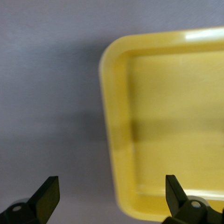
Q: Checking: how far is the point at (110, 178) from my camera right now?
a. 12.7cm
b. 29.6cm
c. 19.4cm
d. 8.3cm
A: b.
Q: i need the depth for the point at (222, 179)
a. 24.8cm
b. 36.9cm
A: a.
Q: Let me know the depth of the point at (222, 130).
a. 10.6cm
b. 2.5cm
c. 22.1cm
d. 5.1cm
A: c.
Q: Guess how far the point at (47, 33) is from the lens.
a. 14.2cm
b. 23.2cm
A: b.
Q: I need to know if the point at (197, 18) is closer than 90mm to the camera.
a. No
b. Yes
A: a.
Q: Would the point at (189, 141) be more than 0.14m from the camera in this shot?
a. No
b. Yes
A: b.
